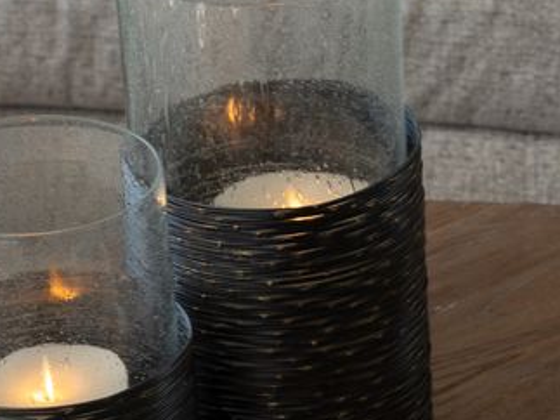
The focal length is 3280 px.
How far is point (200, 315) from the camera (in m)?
1.55
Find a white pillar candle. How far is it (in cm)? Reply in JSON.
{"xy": [288, 190], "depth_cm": 157.7}
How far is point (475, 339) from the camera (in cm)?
177.6
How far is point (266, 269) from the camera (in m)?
1.53
